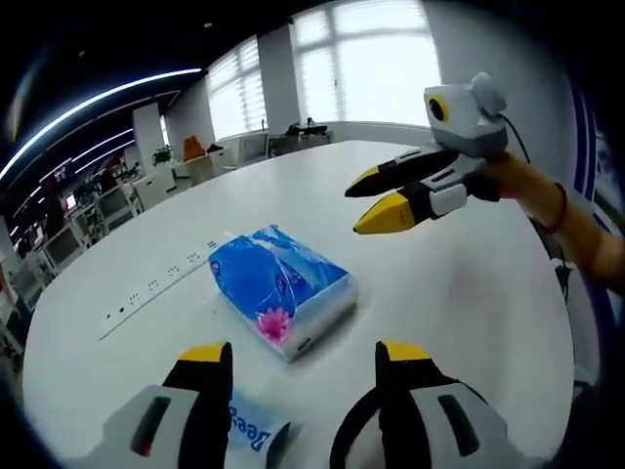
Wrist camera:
Query: If this picture were projected onto a translucent screen, which side would the white power strip be on for someone watching from behind it: right or left?
Result: right
Query: If the tissue pack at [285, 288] and the white power strip exchange spots in this image, where does the tissue pack sit relative to the white power strip, left or right?
Result: left
Query: In a depth map coloured red for near and blue for far, would the tissue pack be redder than the white power strip?
Result: yes
Query: Subtracting the camera distance of the white power strip from that of the tissue pack, is the result positive or negative?
Result: negative
